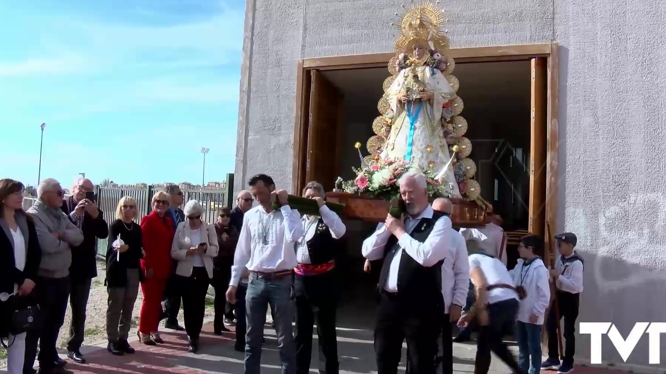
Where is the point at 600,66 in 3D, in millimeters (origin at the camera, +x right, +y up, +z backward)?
(3032, 1369, -6573)

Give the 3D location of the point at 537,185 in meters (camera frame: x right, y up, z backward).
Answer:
(2.41, 0.02, -6.85)

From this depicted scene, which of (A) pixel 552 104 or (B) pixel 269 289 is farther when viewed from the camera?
(A) pixel 552 104

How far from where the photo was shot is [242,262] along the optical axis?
16.1 ft

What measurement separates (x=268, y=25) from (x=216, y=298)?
3.95m

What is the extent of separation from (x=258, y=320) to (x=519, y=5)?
499cm

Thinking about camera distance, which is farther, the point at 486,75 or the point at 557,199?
the point at 486,75

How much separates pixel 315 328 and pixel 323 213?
3.31 meters

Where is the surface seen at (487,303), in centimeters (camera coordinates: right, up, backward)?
(119, -89, -449)

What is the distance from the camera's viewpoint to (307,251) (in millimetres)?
5259

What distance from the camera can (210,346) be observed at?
6506 mm

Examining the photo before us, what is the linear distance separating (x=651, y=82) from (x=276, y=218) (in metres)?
4.46

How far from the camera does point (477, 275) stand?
14.8 ft

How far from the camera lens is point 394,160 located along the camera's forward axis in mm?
6709

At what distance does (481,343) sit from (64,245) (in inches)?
139

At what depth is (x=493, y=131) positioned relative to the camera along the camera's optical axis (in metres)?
13.6

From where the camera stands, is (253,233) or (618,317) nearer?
(253,233)

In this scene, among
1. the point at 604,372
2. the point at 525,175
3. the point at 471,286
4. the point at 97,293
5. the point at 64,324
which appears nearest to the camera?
the point at 471,286

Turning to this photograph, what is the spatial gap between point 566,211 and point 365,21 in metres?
3.61

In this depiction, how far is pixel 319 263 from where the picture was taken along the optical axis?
526cm

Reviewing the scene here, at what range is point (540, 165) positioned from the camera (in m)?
6.88

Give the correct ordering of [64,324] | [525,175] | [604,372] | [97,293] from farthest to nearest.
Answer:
[525,175] > [97,293] > [64,324] > [604,372]

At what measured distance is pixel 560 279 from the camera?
5.75 meters
